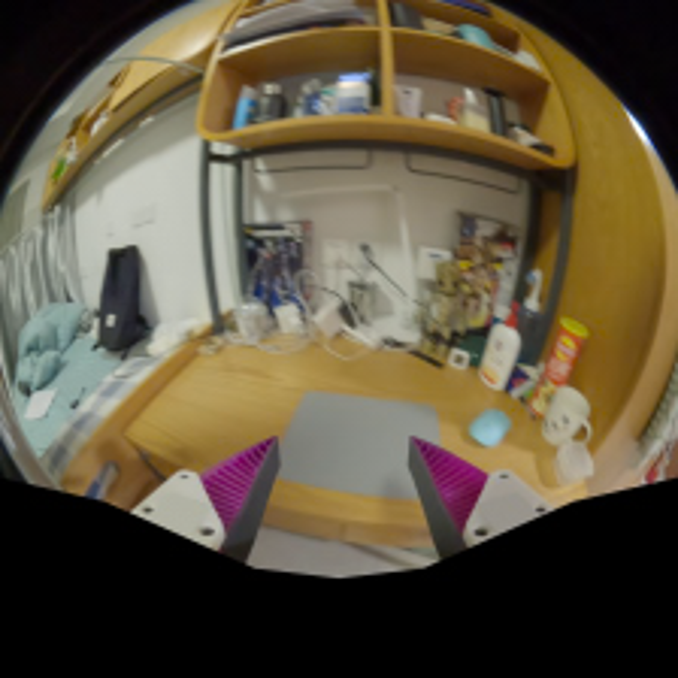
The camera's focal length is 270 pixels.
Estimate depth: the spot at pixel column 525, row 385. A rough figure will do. 19 in
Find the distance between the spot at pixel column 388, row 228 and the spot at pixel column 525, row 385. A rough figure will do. 22 in
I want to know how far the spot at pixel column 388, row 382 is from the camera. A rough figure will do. 22 in
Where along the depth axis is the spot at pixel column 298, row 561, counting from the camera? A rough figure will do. 25 in
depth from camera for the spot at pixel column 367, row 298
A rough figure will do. 28 in
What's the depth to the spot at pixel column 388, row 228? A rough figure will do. 28 in
